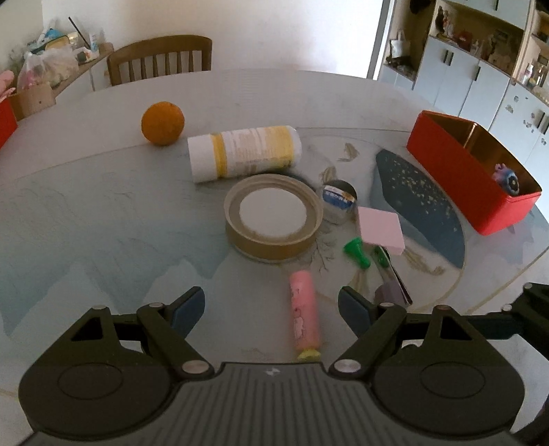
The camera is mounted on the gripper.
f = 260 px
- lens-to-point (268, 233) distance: 18.7 centimeters.
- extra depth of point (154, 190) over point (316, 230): 4.6 centimeters.
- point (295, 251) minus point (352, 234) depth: -3.0 centimeters.
